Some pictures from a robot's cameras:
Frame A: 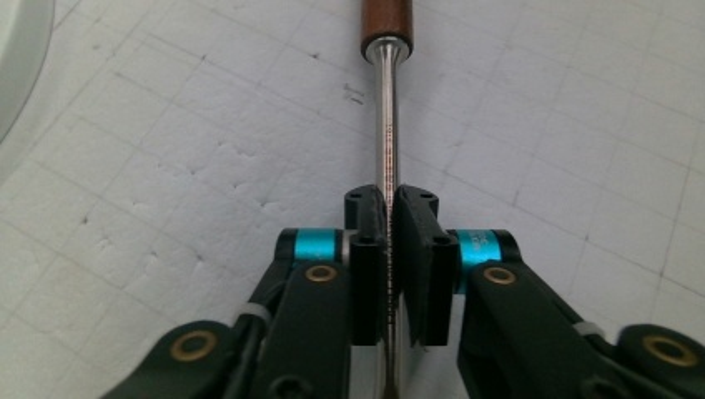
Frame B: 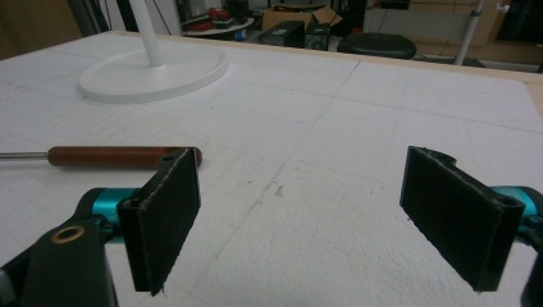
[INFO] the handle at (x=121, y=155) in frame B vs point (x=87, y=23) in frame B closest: The handle at (x=121, y=155) in frame B.
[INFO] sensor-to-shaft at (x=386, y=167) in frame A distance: 9 cm.
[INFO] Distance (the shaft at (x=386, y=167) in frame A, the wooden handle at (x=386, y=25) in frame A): 4 cm.
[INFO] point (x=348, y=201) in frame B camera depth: 19 cm.
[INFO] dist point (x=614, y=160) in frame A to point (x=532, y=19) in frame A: 6 cm.
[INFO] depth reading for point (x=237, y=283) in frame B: 15 cm.
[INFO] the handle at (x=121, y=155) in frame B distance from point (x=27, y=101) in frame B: 25 cm.
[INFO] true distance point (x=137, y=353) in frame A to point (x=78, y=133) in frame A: 8 cm.
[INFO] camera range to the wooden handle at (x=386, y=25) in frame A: 10 cm.
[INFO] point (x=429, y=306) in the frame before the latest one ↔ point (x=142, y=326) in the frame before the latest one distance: 8 cm.
